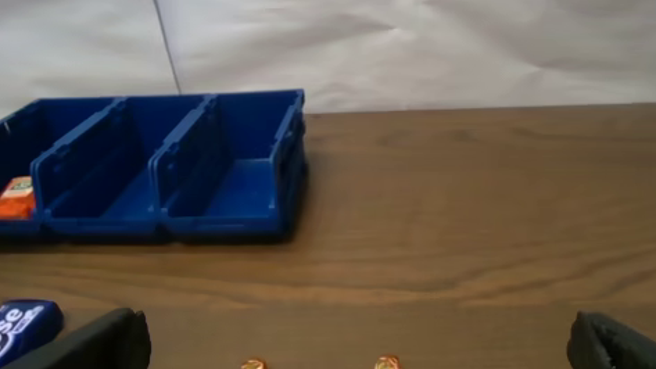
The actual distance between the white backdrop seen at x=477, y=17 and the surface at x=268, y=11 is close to 25.2cm.
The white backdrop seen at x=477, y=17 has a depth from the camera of 52.7cm.
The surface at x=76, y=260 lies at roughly 40.3cm from the camera.
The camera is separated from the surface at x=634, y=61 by 53.5cm.
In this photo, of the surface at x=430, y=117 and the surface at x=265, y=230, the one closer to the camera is the surface at x=265, y=230.
